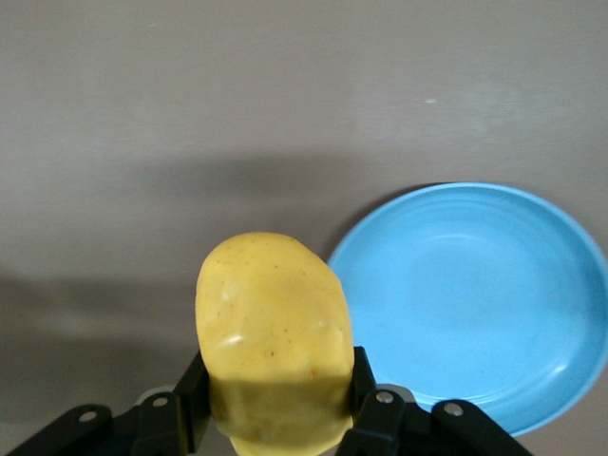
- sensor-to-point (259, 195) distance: 0.282 meters
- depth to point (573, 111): 0.237 meters
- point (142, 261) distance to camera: 0.311 meters
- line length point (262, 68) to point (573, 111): 0.210 meters
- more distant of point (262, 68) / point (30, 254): point (30, 254)
